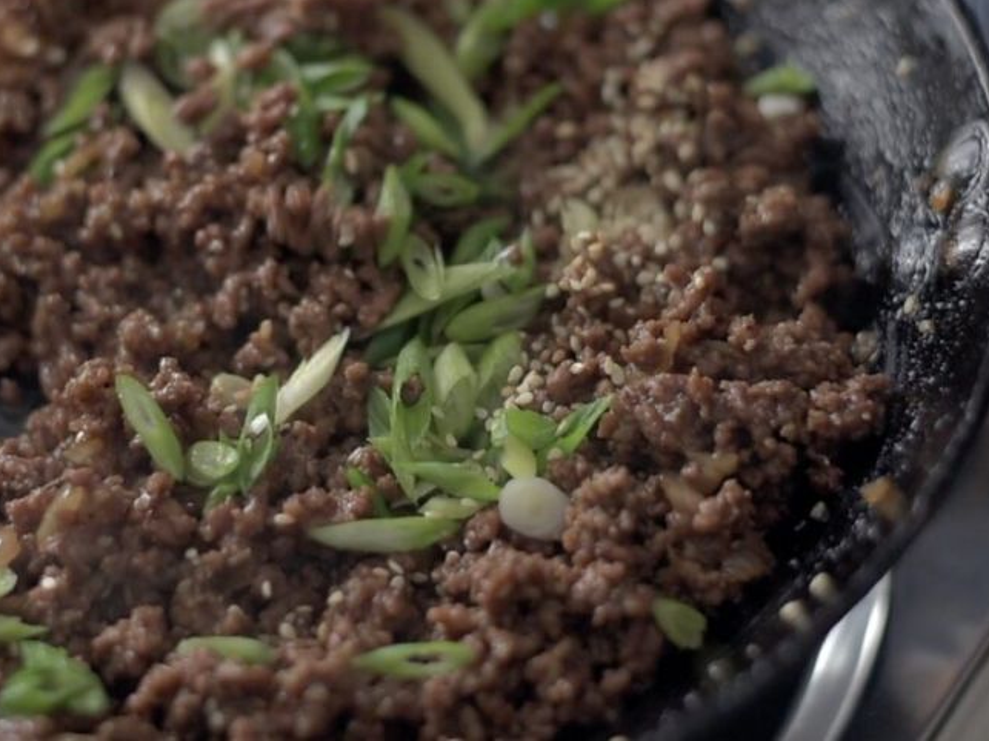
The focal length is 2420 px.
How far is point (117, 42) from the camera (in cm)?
48.2
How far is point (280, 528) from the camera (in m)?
0.415
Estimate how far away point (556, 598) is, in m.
0.406
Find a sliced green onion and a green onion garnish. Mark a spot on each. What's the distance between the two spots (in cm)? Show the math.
Sliced green onion: at (385, 535), depth ≈ 41.4 cm
Green onion garnish: at (525, 9), depth ≈ 48.3 cm
Difference across the image ≈ 10.1 cm
Depth difference = 48.3 - 41.4 = 6.9 cm
Total distance = √(difference across the image² + depth difference²) = √(10.1² + 6.9²) = 12.2 cm
